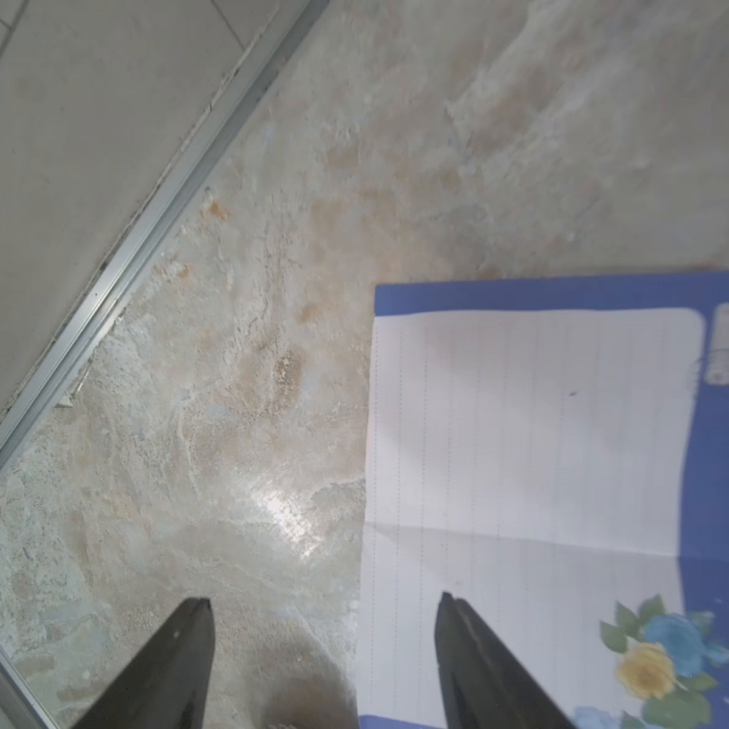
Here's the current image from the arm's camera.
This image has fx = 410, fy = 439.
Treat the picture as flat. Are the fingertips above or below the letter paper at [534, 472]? below
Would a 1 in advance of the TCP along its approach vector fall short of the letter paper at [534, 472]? yes
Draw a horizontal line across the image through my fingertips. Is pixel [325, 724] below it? yes
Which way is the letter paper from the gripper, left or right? right
